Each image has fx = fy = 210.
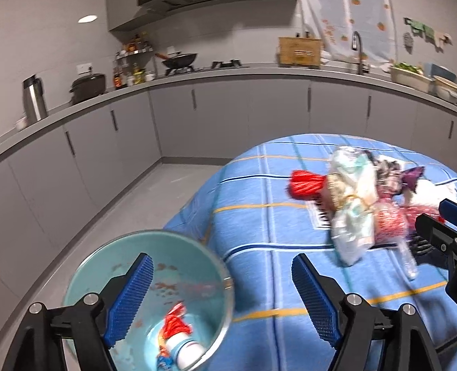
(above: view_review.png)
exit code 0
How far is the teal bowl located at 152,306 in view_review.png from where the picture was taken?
0.340 metres

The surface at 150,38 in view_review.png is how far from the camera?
1.800 metres

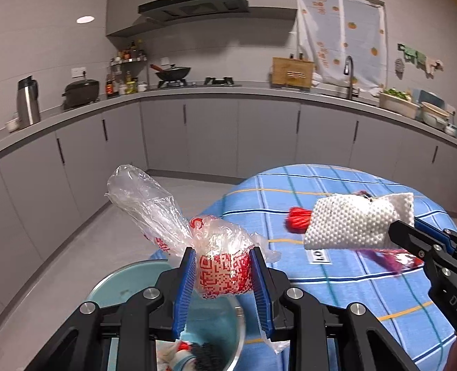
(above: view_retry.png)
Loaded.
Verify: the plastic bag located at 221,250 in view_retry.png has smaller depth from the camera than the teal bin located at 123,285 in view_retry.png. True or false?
True

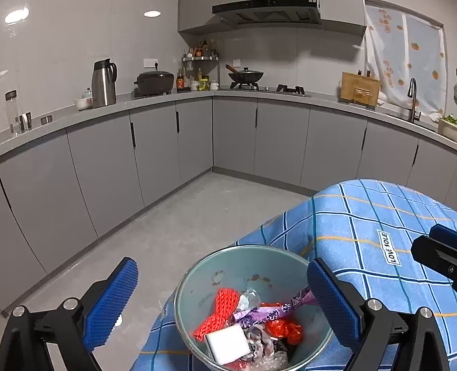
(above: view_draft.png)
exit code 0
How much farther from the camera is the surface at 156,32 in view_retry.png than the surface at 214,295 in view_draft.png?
1.395 metres

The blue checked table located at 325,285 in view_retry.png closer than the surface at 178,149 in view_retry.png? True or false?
True

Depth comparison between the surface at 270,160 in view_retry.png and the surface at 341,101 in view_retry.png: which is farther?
The surface at 270,160 in view_retry.png

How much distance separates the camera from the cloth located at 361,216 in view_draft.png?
0.391 metres

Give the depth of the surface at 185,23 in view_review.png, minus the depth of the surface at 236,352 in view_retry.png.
1.471 metres

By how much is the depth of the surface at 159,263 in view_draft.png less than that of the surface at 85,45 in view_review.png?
0.262 metres

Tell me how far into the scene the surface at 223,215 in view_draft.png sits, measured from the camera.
1.453 metres

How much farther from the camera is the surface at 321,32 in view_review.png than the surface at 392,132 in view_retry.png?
0.198 metres

